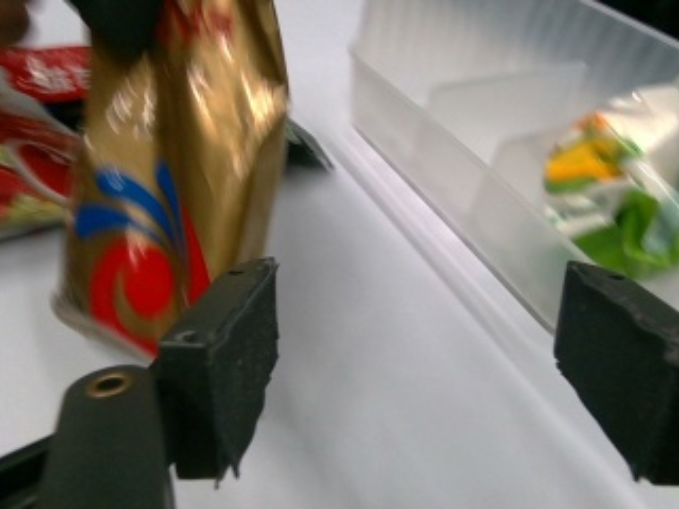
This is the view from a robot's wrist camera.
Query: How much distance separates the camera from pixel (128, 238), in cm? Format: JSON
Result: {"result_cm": 14.0}
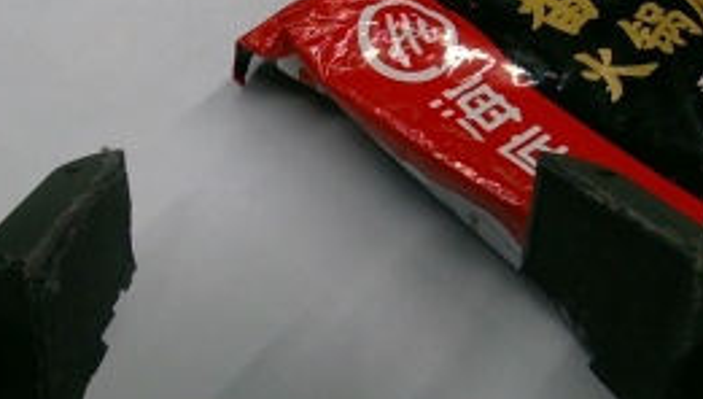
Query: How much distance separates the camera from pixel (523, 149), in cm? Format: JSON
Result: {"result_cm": 14.3}
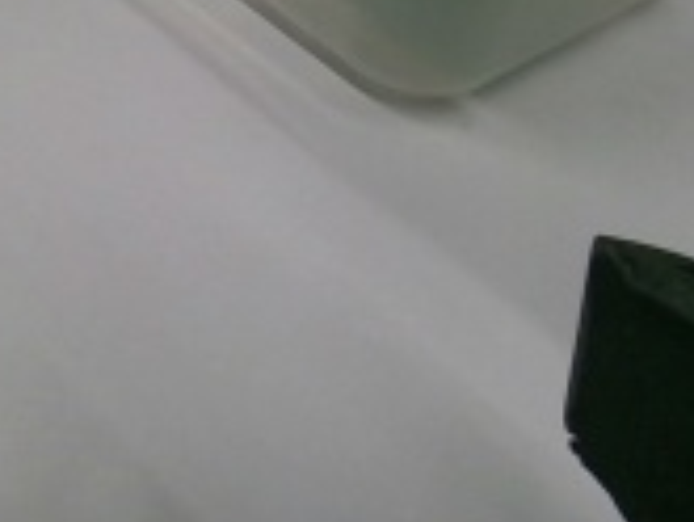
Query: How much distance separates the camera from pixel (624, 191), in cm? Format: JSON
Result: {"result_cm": 22.5}
